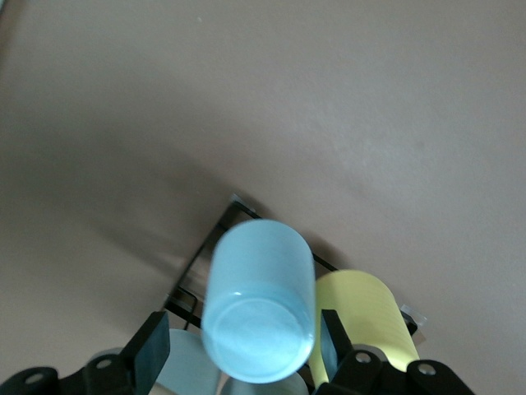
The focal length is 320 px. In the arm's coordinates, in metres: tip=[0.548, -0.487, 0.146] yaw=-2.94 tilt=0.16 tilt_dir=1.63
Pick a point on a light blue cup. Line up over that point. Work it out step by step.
Light blue cup: at (259, 305)
Where the gripper would land: (245, 319)
Error right in the image ~ 0.007 m
Error up in the image ~ 0.008 m
Image right, in the arm's axes = (cos(yaw), sin(yaw)) = (cos(-2.94), sin(-2.94)) = (-0.980, -0.200)
Image up, in the arm's axes = (-sin(yaw), cos(yaw)) = (0.200, -0.980)
Move = error right * image right + error up * image up = 0.007 * (-0.980, -0.200) + 0.008 * (0.200, -0.980) = (-0.005, -0.009) m
Target = tip + move = (0.548, -0.487) + (-0.005, -0.009) = (0.543, -0.496) m
Length of the move = sqrt((-0.005)**2 + (-0.009)**2) = 0.010 m
Lined up before the move (within 0.02 m)? 0.010 < 0.02, so yes
